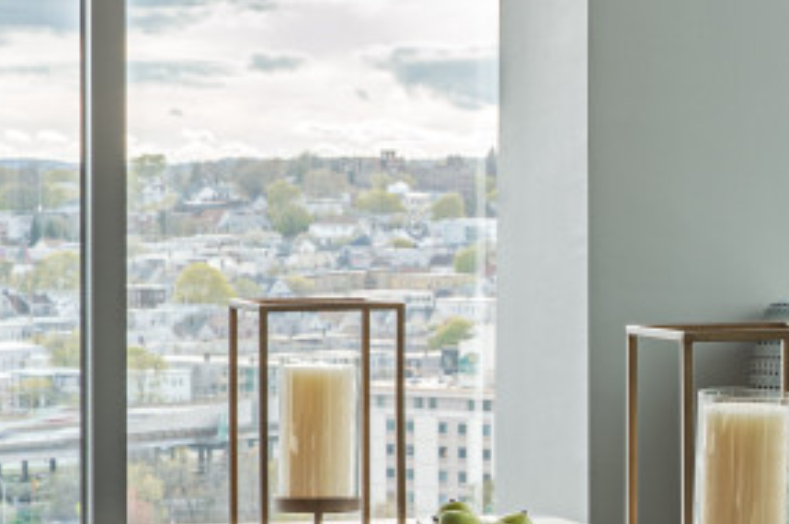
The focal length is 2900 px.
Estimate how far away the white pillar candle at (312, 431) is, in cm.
377.0
